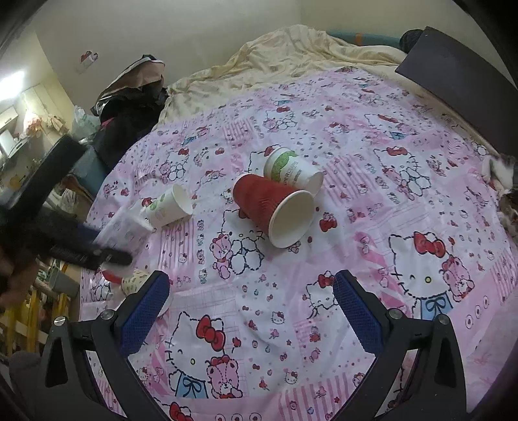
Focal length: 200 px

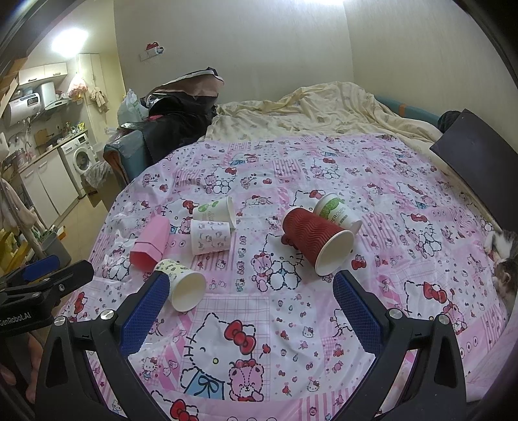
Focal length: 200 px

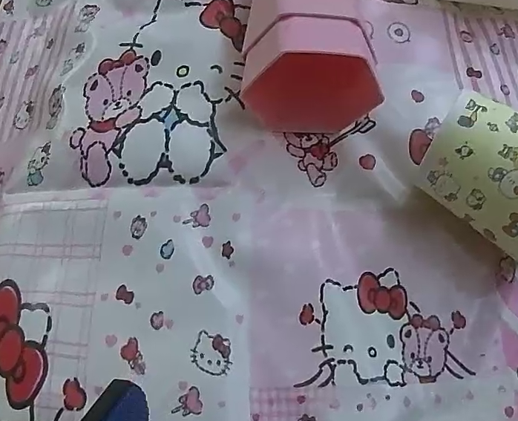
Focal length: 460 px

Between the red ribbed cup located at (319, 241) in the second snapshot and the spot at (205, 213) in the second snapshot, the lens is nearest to the red ribbed cup located at (319, 241) in the second snapshot.
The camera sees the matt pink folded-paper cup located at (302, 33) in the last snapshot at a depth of nineteen centimetres.
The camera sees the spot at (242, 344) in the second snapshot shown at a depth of twenty-three centimetres.
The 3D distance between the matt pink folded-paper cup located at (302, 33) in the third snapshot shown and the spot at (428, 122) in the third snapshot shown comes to nine centimetres.
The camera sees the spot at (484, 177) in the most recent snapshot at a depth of seventeen centimetres.
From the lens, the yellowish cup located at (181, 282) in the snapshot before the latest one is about twenty-six centimetres away.
